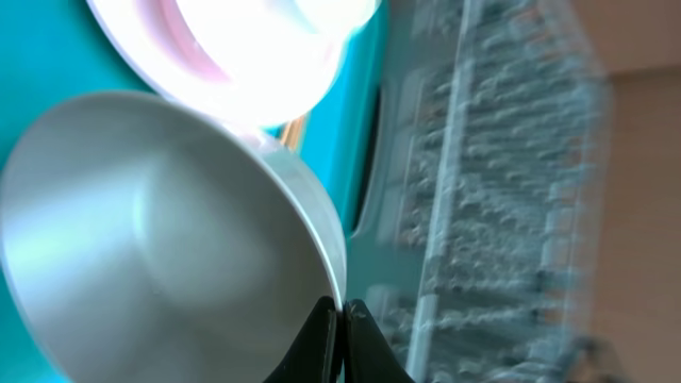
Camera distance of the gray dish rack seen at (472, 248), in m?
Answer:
I'd estimate 0.464 m.
